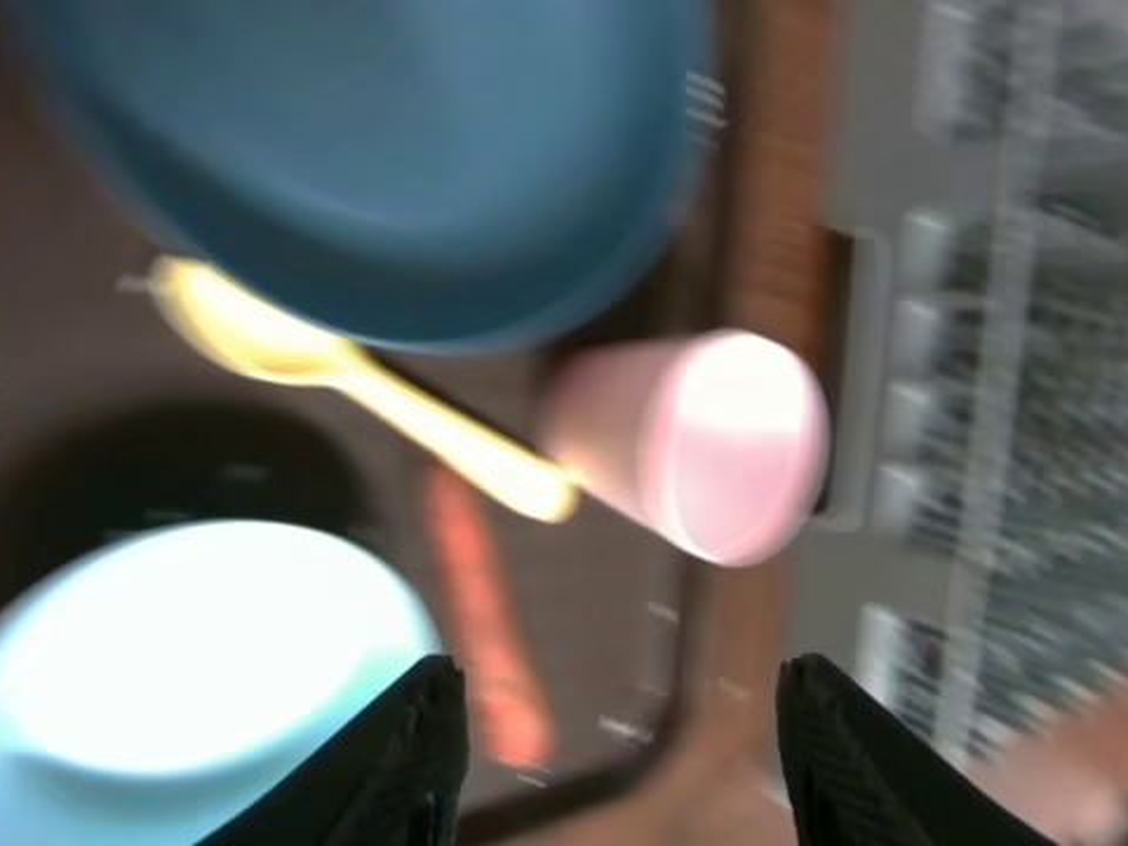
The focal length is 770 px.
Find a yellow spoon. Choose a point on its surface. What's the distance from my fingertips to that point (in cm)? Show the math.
Where the fingertips would meet: pixel (609, 694), depth ≈ 9.5 cm
Yellow spoon: pixel (252, 339), depth ≈ 23.0 cm
Ahead = object depth - fingertip depth = 23.0 - 9.5 = 13.5 cm
Right of the fingertips ≈ -10.9 cm
Down from the fingertips ≈ -5.9 cm
Total distance = √(ahead² + right² + down²) = √(13.5² + (-10.9)² + (-5.9)²) = 18.3 cm
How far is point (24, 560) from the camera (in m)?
0.21
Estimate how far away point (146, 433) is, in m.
0.22
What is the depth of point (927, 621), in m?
0.35
